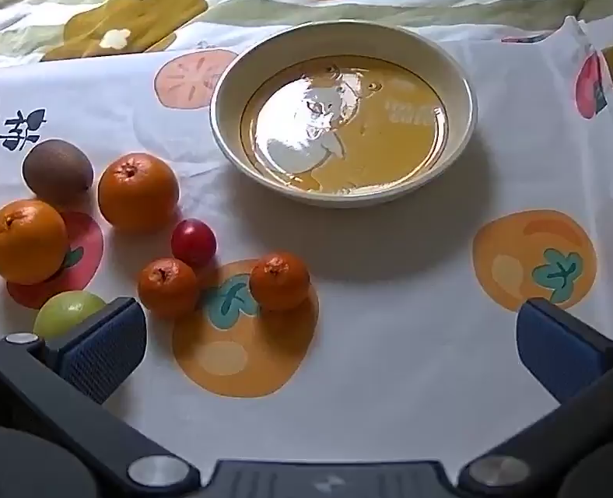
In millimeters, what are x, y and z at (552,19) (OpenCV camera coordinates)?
(384, -347, 793)

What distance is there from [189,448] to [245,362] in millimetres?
65

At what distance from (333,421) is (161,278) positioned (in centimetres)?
13.5

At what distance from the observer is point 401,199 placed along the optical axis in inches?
16.33

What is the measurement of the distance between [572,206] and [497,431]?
182mm

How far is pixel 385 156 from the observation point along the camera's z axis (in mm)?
431

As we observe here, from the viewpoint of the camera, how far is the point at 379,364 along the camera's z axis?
348 mm

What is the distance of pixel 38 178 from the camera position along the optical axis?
1.364ft

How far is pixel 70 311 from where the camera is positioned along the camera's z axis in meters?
0.323

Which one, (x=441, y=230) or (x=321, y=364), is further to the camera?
(x=441, y=230)

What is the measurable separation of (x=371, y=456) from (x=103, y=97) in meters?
0.386

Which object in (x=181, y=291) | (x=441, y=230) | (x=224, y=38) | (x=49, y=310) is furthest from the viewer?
(x=224, y=38)

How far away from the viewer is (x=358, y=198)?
374mm

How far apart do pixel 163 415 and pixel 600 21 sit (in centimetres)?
81.4

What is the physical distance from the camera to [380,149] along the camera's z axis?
17.09 inches

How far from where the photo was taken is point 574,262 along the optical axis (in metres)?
0.375

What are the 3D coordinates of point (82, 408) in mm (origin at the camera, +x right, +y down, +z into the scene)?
(-30, 22, 72)

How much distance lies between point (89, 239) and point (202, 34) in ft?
1.685

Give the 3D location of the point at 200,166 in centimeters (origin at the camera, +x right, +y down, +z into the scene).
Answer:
(-8.3, -6.4, 44.6)

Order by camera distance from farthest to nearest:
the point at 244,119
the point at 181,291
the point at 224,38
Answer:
the point at 224,38 > the point at 244,119 > the point at 181,291

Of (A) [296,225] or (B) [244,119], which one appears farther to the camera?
(B) [244,119]

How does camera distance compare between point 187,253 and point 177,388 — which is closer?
point 177,388

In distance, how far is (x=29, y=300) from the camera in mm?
385
